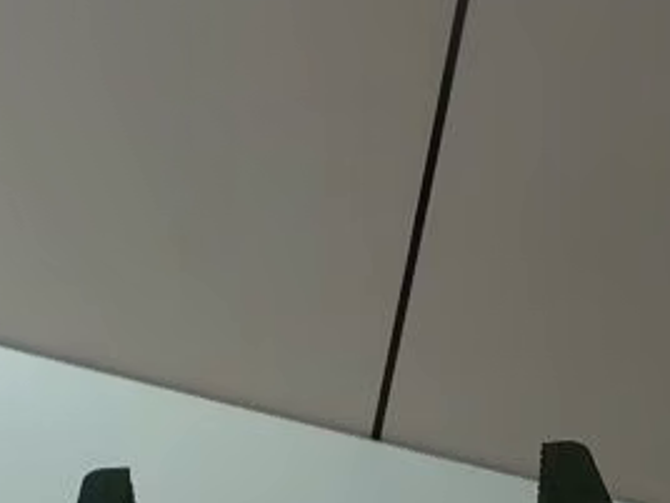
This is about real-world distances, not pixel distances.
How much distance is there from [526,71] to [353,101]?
2.70 inches

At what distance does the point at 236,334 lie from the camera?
0.461 metres

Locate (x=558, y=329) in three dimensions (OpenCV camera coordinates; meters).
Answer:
(0.095, 0.033, 0.423)

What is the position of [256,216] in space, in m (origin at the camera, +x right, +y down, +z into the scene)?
(-0.034, -0.015, 0.428)

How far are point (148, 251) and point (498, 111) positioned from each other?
17.2cm

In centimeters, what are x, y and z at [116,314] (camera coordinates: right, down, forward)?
(-10.4, 2.9, 47.0)

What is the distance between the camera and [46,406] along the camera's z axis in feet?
1.508

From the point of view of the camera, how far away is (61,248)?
0.458m

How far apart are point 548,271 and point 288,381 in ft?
0.443

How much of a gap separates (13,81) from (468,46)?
196 millimetres

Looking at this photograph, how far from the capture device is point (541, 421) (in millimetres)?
449

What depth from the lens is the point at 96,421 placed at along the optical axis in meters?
0.455

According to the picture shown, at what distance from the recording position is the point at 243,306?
0.452 metres

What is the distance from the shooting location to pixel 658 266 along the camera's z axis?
399 mm

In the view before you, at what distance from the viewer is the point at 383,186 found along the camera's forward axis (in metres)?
0.408

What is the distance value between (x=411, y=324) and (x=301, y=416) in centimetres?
7.9

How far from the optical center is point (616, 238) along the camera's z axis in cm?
39.6

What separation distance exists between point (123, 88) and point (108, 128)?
2.1 cm
